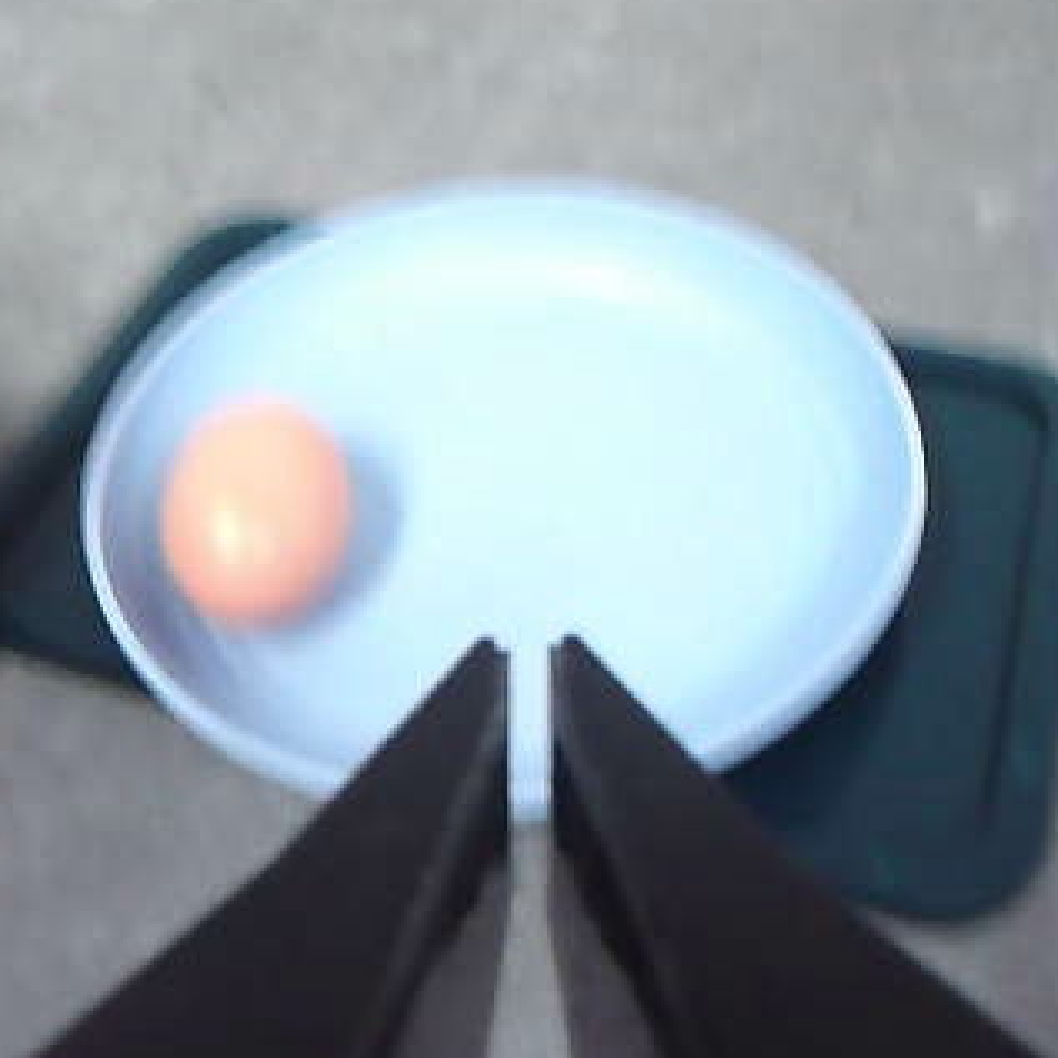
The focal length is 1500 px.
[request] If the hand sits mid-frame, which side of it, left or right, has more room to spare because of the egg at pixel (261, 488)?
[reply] right
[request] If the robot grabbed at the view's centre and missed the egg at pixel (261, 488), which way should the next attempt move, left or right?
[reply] left
